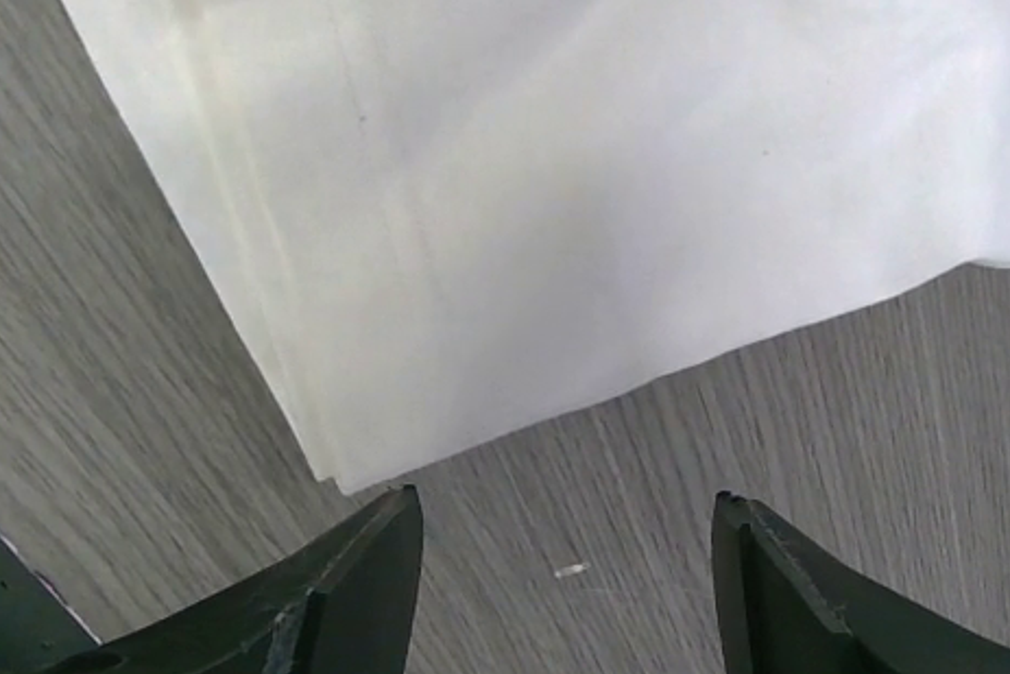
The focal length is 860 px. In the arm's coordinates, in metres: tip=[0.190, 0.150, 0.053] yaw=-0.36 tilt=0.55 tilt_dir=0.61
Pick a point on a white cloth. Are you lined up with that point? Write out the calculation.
White cloth: at (502, 153)
Going straight down, the gripper lands at: (524, 439)
Gap right in the picture ≈ -0.002 m
Gap up in the picture ≈ 0.057 m
Picture right, in the arm's axes = (cos(yaw), sin(yaw)) = (cos(-0.36), sin(-0.36)) = (0.936, -0.352)
Picture up, in the arm's axes = (-sin(yaw), cos(yaw)) = (0.352, 0.936)
Move = gap right × picture right + gap up × picture up = -0.002 × (0.936, -0.352) + 0.057 × (0.352, 0.936) = (0.018, 0.054) m
New position = tip + move = (0.190, 0.150) + (0.018, 0.054) = (0.208, 0.204) m
Length of the move = √(0.018² + 0.054²) = 0.057 m
Lined up (within 0.02 m)? 0.057 ≥ 0.02, so no
